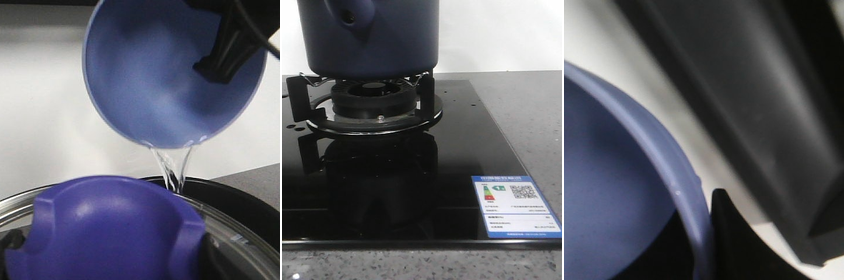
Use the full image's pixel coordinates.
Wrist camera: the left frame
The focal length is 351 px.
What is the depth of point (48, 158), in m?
0.503
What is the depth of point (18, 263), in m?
0.097
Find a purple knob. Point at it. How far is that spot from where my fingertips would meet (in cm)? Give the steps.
Where the fingertips would meet: at (106, 257), depth ≈ 11.6 cm
Purple knob: at (107, 258), depth ≈ 11.1 cm
Ahead = object depth - fingertip depth = 11.1 - 11.6 = -0.5 cm
Right of the fingertips ≈ 0.0 cm
Down from the fingertips ≈ -0.1 cm
Straight-line distance = sqrt(ahead^2 + right^2 + down^2) = sqrt((-0.5)^2 + 0.0^2 + (-0.1)^2) = 0.5 cm
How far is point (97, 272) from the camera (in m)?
0.107
